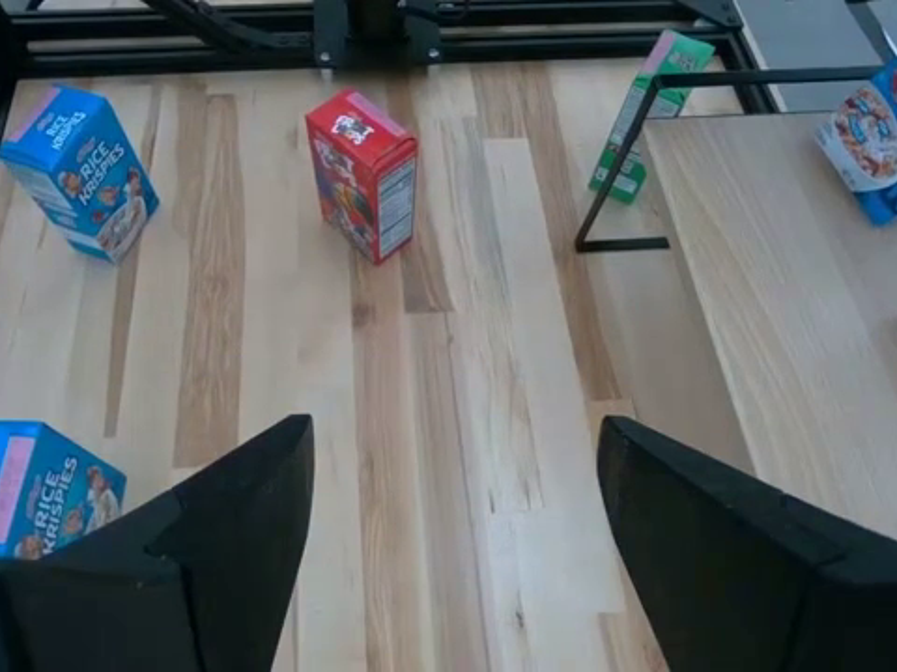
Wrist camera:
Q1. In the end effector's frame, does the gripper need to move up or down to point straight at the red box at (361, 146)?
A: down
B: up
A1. B

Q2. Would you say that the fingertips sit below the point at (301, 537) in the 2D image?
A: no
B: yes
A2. A

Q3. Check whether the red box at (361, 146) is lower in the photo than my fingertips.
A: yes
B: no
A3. B

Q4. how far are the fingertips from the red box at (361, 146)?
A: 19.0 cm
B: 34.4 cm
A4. B

